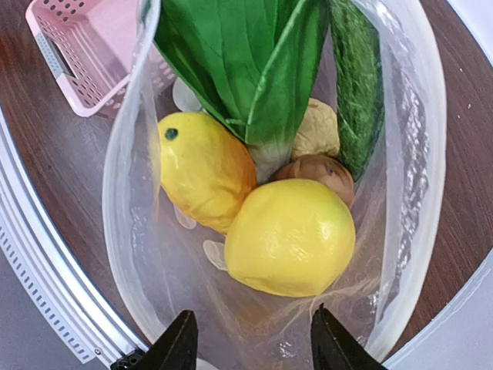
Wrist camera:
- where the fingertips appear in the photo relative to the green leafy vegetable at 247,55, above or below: below
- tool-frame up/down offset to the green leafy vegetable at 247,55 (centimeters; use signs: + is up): 10
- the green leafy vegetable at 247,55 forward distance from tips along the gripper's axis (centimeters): 6
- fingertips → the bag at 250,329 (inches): 9
